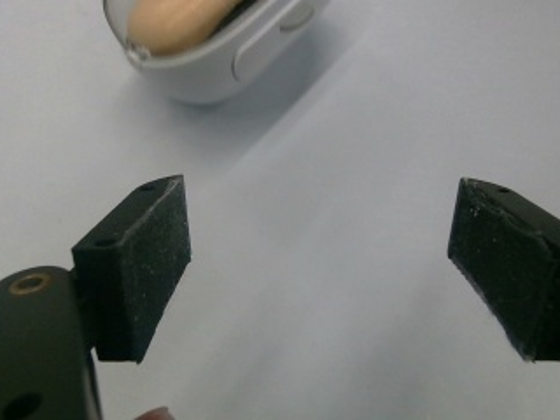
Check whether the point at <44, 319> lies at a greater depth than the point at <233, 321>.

No.

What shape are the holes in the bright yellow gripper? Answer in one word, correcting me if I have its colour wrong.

Black

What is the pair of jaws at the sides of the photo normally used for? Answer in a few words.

Gripping and picking up objects

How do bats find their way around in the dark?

Many bats make high-pitched sounds and listen for the echoes.

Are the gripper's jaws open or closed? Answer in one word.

Open

